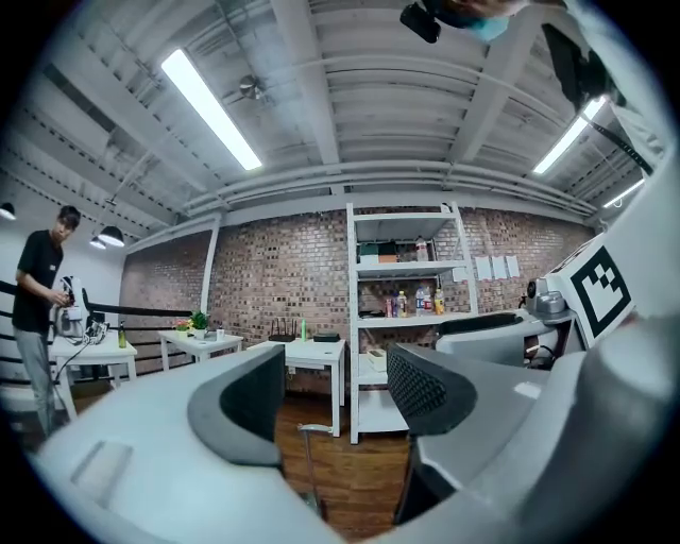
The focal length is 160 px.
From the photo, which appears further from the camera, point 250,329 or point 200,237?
point 200,237

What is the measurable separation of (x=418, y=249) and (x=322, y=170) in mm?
1282

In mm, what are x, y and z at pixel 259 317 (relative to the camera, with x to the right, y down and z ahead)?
(-990, 589, 1780)

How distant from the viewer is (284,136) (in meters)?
1.43

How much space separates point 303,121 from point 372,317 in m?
2.02

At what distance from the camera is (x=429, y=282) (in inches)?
64.57

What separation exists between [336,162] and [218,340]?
2.15 m

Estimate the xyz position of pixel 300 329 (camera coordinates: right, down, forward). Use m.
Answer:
(-0.461, 0.687, 1.701)

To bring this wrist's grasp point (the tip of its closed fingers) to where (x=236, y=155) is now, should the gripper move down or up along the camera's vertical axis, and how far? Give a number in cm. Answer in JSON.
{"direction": "up", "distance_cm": 103.5}

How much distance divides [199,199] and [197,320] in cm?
166.9

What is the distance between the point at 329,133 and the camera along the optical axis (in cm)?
118.9

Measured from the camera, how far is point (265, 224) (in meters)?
2.05

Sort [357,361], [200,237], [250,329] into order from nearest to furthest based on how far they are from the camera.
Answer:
[357,361] < [250,329] < [200,237]

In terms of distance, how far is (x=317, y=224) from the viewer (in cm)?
195.9

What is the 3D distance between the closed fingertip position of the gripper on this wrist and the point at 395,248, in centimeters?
118.0

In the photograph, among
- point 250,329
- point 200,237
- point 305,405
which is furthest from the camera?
point 200,237

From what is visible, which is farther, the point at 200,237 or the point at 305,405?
the point at 200,237

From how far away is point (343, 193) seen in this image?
6.581 ft

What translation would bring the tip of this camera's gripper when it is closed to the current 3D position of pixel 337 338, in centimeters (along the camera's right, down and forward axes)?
(-4.8, 65.8, 144.3)

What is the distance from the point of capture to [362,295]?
66.79 inches

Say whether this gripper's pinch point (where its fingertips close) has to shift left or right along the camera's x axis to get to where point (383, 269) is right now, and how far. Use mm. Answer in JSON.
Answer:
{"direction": "right", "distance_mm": 295}

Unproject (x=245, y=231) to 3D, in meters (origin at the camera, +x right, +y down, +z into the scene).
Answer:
(-1.368, -0.544, 2.071)

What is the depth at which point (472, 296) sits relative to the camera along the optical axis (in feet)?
3.32

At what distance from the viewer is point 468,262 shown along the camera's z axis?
106.5 centimetres

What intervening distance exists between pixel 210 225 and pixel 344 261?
2307 millimetres

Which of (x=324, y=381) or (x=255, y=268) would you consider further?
(x=255, y=268)

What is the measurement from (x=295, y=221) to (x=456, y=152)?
219.0 centimetres
